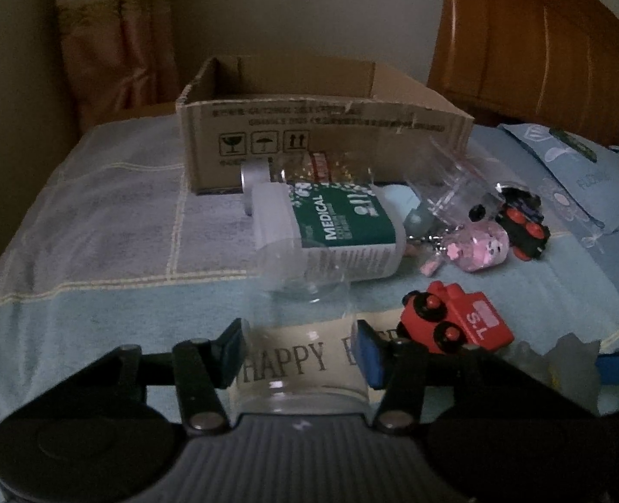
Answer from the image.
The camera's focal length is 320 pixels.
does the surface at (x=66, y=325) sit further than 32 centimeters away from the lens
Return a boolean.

false

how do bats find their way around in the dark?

many bats use echolocation, making sounds and listening for the echoes.

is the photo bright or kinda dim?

pretty dim

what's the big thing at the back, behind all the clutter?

an open cardboard box

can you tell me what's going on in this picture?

a black gripper is around a clear plastic container on a bed, with a white bottle, small toys and an open cardboard box behind it.

